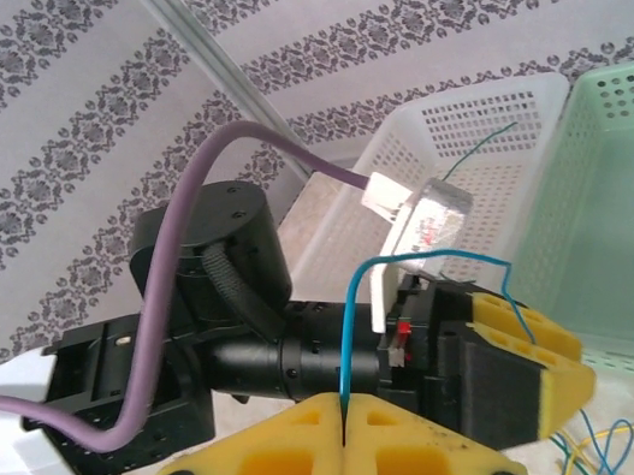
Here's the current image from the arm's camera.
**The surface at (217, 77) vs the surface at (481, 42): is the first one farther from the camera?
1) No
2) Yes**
2) Yes

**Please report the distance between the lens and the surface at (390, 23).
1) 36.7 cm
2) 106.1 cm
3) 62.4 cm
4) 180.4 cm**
3) 62.4 cm

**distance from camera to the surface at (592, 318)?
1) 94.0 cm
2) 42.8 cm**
2) 42.8 cm

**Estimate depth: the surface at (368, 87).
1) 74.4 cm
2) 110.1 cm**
1) 74.4 cm

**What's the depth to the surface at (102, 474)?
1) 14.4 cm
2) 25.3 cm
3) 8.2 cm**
2) 25.3 cm

